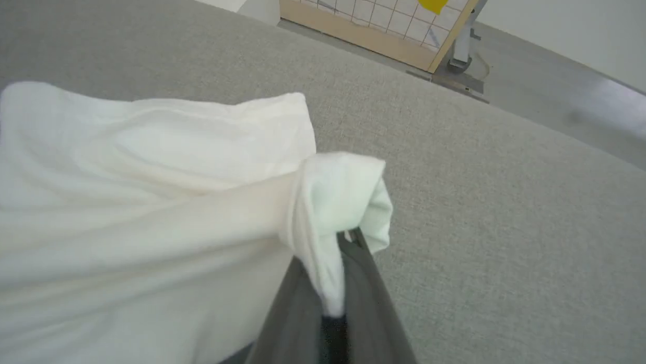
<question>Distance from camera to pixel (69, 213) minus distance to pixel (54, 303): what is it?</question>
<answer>Around 2 cm deeper.</answer>
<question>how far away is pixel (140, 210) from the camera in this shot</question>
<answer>Estimated at 15 cm.</answer>
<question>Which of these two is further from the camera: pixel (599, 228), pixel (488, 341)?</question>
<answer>Looks like pixel (599, 228).</answer>
